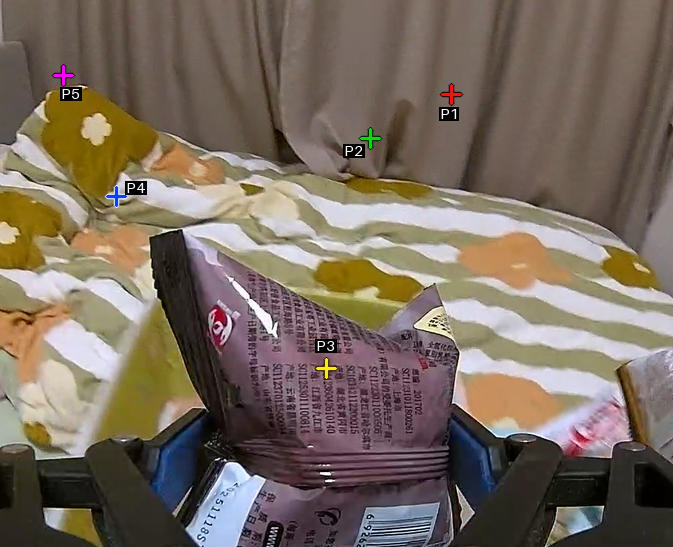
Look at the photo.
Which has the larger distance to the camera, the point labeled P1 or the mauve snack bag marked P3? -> The point labeled P1
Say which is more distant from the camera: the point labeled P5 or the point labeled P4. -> The point labeled P5
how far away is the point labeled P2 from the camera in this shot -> Approximately 4.7 ft
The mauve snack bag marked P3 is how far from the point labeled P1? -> Approximately 4.6 ft
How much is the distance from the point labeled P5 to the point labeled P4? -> Approximately 2.1 ft
